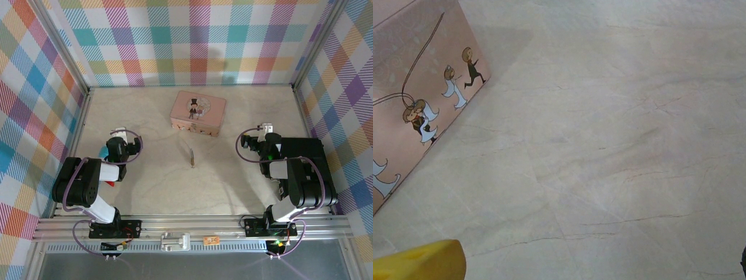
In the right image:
### how much do i slide the jaws over and up or down so they're lined up on the pink picture-lidded tin seen at (412, 82)
Round it.
left by 13 cm and up by 3 cm

### What's the approach distance from the fingertips to the pink picture-lidded tin seen at (412, 82)? Round it.
12 cm

